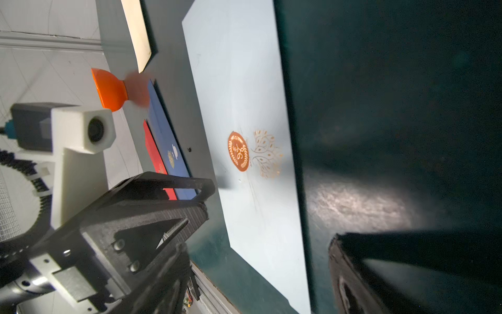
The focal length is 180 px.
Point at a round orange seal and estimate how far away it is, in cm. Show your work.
Location: (238, 146)
Edge pixels: (233, 132), (243, 171)
Span in pixels = √((243 − 233)² + (171 − 132)²) = 40 px
Physical span ≈ 3.1 cm
Distance = focal length × physical span / span in pixels = 180 × 3.1 / 40 = 13.9 cm
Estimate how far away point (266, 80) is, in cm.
10.3
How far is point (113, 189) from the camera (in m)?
0.167
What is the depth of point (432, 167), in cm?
5.9
